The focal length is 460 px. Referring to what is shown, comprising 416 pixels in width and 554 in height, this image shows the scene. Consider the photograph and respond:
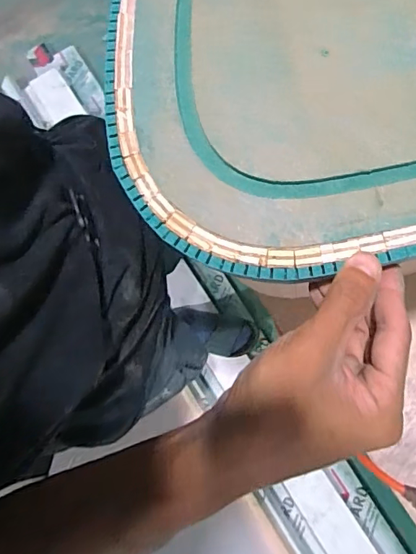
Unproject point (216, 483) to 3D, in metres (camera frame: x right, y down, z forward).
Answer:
(0.008, 0.092, 0.251)

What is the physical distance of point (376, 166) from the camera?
0.859ft

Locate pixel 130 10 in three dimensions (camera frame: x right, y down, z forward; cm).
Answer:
(-5.6, -18.7, 30.1)

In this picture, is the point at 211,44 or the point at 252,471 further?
the point at 211,44

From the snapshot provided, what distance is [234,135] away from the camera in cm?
27.9

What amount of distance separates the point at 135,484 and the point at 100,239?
254 millimetres

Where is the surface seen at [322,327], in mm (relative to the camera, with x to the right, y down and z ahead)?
(60, 23, 238)

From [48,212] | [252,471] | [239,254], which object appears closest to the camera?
[252,471]

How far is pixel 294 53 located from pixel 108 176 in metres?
0.30

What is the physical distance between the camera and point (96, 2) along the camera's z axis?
1630mm

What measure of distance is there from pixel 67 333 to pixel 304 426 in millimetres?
235

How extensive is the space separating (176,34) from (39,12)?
1730mm

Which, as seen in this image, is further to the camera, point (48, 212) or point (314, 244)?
point (48, 212)

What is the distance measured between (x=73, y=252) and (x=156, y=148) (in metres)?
0.17

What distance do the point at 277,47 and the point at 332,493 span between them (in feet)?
4.31

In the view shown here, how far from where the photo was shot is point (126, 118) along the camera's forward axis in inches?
11.60

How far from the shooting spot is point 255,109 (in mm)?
278

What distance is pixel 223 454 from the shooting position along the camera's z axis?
9.70 inches

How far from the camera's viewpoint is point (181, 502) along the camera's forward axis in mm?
260

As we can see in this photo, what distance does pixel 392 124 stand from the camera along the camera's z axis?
26.1cm

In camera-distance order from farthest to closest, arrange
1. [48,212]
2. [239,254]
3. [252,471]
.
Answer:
[48,212] → [239,254] → [252,471]

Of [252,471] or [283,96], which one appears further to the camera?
[283,96]

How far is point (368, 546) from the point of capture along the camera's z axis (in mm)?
1318
